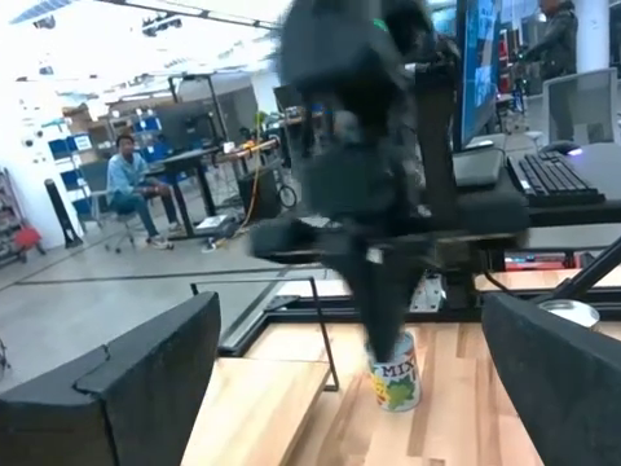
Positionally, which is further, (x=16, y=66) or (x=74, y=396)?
(x=16, y=66)

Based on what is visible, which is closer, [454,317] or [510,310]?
[510,310]

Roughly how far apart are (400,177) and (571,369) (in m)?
0.18

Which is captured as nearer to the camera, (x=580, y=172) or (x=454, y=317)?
(x=454, y=317)

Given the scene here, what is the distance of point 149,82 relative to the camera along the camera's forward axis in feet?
17.65

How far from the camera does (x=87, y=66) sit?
17.156 ft

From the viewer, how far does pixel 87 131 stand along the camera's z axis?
5.50 m

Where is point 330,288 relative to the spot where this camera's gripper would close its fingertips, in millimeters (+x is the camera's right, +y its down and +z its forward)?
(32, 100, 802)

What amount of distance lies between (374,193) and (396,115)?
74 millimetres

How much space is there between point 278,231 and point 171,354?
0.23 m

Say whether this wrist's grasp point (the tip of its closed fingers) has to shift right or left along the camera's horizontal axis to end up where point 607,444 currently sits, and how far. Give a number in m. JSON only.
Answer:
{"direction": "right", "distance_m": 0.037}

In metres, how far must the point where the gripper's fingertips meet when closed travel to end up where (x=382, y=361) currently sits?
0.18

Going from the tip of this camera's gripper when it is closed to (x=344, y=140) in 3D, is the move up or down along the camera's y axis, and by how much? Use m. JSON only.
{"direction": "up", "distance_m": 0.076}

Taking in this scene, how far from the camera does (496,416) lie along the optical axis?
498mm

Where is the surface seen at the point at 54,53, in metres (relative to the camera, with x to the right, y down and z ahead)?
(-3.136, -2.199, 5.152)

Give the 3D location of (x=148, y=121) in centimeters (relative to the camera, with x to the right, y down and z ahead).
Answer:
(-205.9, -141.9, 533.7)

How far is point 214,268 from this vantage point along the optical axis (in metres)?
4.01

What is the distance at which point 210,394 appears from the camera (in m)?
0.59

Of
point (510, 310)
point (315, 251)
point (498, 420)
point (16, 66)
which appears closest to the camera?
point (510, 310)

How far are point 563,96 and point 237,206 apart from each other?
374.3 centimetres

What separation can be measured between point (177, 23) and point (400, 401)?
5.65 metres

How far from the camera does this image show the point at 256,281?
350.6 cm

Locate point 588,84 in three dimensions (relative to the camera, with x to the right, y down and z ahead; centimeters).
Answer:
(212.1, -113.1, 315.5)

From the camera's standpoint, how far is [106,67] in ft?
17.24

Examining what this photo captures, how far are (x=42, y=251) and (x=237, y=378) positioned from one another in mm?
6174

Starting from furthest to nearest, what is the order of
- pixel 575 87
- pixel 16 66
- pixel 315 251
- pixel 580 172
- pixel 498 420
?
pixel 16 66, pixel 575 87, pixel 580 172, pixel 498 420, pixel 315 251

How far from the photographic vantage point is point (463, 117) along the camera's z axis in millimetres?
948
